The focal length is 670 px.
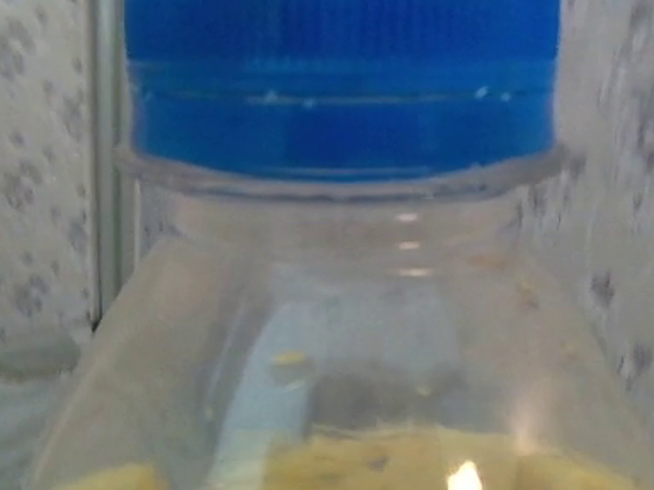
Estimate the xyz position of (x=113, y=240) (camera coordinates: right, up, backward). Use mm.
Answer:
(-222, 5, -691)

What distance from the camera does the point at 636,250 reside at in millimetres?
272

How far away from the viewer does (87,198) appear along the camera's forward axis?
67.2cm

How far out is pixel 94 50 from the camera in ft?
1.94

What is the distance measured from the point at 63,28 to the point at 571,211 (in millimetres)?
472

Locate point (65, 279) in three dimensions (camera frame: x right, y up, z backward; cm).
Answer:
(-27.7, -3.7, -70.6)

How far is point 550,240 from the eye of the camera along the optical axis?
0.30 m

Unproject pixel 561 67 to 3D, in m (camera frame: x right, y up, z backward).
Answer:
(0.099, 0.075, -0.279)

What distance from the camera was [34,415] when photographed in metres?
0.60

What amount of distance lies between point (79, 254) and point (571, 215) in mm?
550

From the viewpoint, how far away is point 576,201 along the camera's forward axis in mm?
289

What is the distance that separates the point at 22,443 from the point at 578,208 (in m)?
0.51

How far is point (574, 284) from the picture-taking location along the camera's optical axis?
29.9cm

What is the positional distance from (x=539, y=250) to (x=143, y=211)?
0.45m

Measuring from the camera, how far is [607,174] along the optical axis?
27.5 cm

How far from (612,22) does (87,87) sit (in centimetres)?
48.8

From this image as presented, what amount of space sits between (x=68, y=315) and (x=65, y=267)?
63 millimetres

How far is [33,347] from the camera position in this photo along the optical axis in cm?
67.5

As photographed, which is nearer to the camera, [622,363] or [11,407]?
[622,363]
